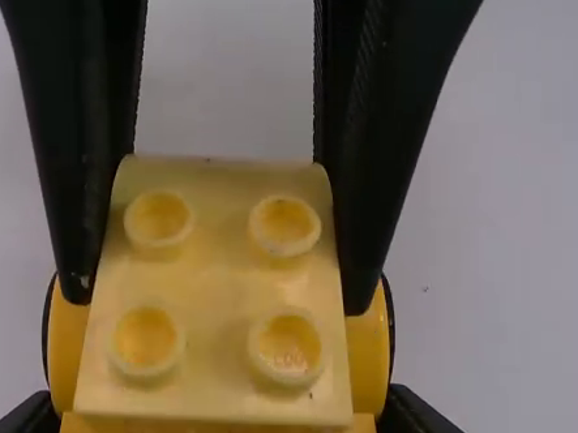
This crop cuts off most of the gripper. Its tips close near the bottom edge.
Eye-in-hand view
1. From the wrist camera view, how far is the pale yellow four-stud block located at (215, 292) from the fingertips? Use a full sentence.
From the end effector fingertips to the pale yellow four-stud block located at (215, 292) it is 0.034 meters.
